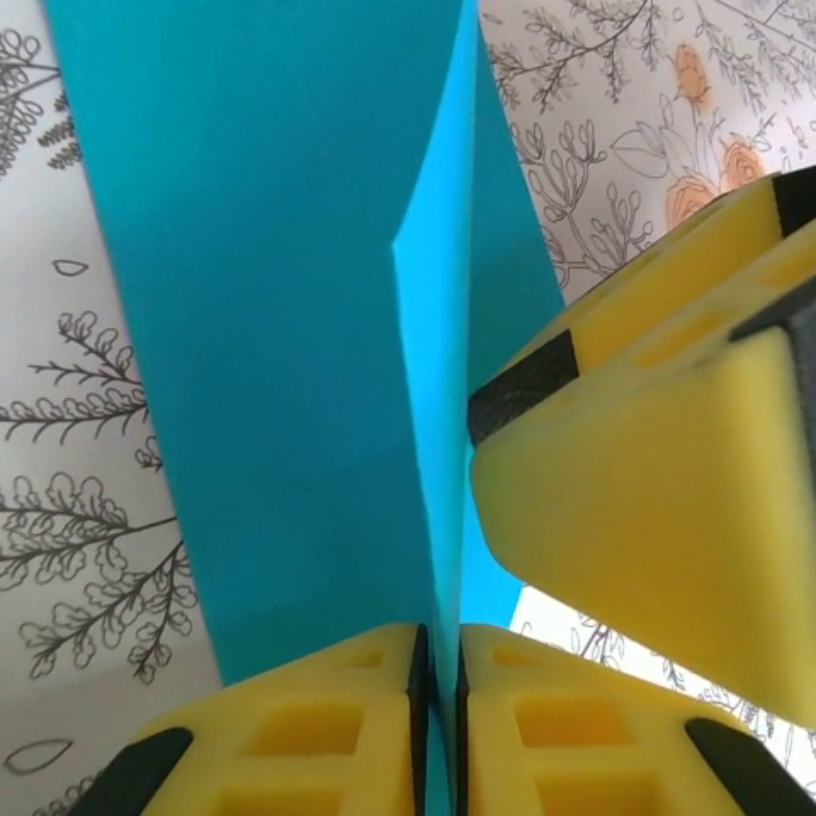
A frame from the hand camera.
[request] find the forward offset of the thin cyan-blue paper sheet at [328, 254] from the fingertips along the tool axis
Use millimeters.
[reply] 31
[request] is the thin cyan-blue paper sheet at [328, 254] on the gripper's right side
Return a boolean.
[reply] False
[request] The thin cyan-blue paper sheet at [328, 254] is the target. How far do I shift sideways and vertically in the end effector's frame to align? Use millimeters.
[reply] 17 to the left, then 49 up
